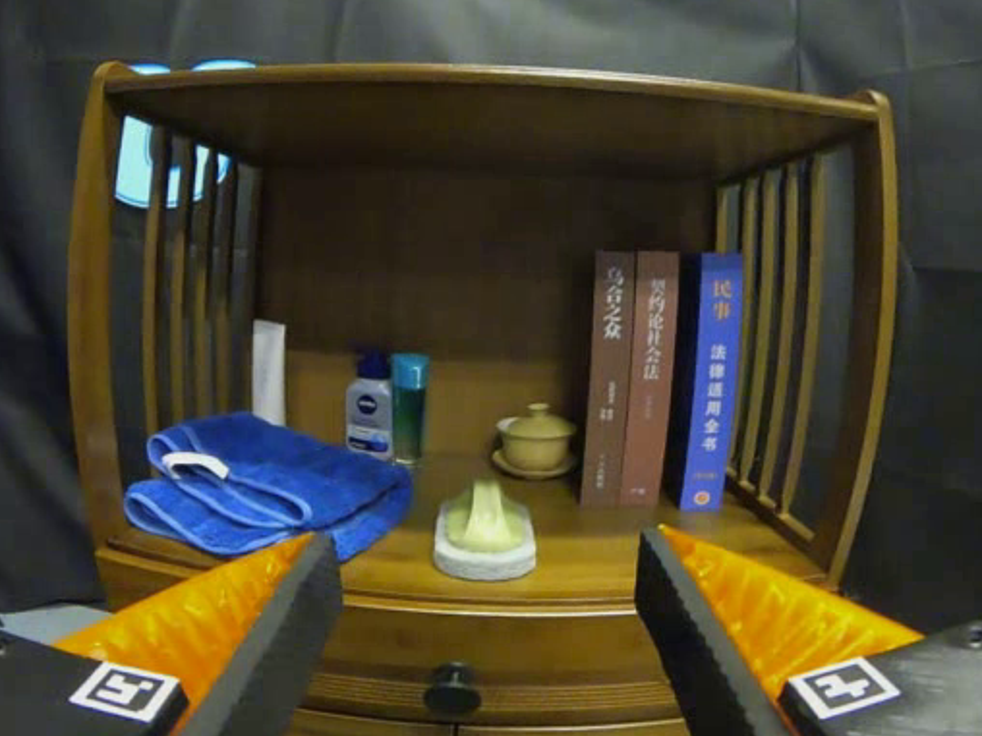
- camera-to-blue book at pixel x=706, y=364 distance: 0.540m.
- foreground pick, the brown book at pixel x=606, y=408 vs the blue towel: The blue towel.
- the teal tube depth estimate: 0.634m.
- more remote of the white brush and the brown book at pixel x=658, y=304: The brown book.
